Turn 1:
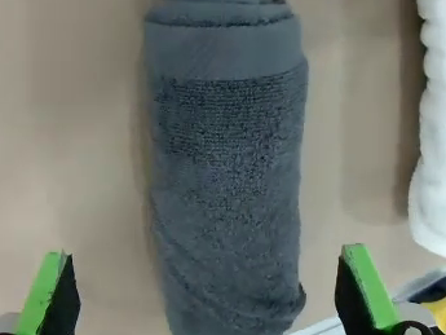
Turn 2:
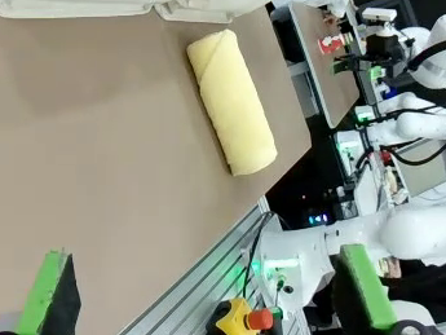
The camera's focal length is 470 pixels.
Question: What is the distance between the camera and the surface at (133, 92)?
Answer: 53.7 centimeters.

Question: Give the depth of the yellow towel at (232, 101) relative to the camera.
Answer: 66.4 centimeters.

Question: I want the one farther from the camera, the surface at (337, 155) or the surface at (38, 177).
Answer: The surface at (337, 155).

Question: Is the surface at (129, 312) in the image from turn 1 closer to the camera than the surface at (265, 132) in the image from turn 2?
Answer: Yes.

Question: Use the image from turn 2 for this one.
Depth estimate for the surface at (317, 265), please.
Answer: 103.1 centimeters.

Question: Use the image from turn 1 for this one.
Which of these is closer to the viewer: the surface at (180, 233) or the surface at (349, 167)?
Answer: The surface at (180, 233).

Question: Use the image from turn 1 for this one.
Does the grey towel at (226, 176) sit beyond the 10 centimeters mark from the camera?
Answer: Yes.

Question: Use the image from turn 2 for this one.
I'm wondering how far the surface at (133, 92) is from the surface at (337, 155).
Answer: 167.9 centimeters.

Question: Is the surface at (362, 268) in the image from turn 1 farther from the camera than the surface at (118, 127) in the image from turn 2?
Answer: No.

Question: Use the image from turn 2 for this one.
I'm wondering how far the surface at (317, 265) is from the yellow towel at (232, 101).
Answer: 52.4 centimeters.

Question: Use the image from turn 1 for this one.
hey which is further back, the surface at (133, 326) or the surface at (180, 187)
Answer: The surface at (133, 326).

